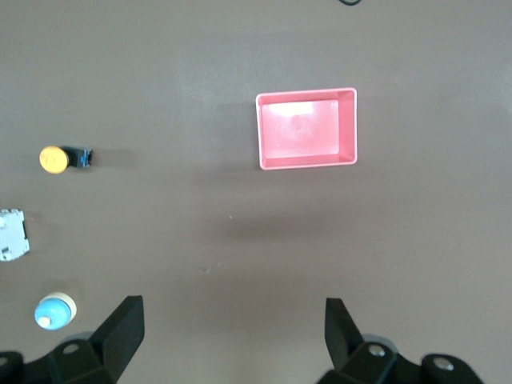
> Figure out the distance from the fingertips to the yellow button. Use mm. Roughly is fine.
418 mm
